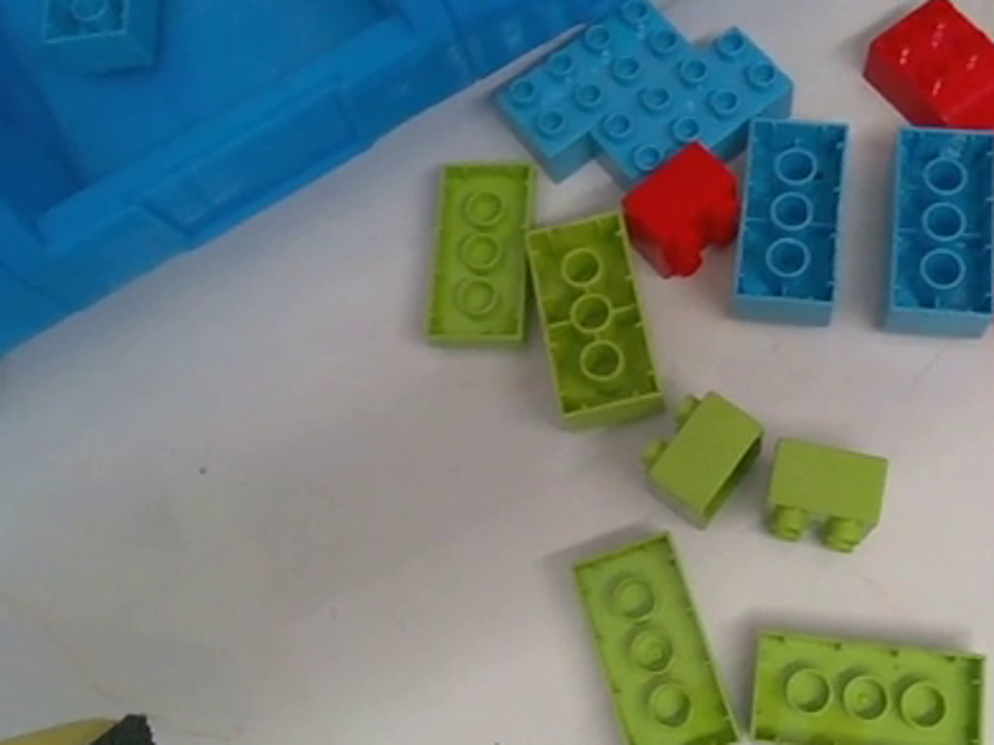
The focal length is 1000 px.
Since the small light-blue hard-plastic lego brick at <944, 201> won't move, the lime green brick at <673, 708> must go to the right in the image to meet it.
direction to move the small light-blue hard-plastic lego brick at <944, 201> to reach the light blue brick at <787, 282>, left or right: left
